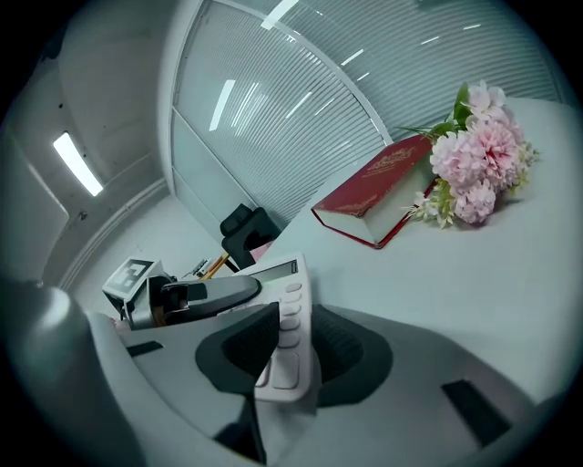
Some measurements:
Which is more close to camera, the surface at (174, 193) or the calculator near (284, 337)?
The calculator near (284, 337) is closest.
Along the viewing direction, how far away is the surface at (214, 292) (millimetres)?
Roughly 126 millimetres from the viewpoint.
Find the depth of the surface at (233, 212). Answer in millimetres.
Depth: 1285 millimetres.
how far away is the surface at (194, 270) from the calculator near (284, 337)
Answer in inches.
It comes to 80.4 inches.
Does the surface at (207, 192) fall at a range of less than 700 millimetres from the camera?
No
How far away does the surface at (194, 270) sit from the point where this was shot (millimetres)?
Looks like 1597 millimetres.
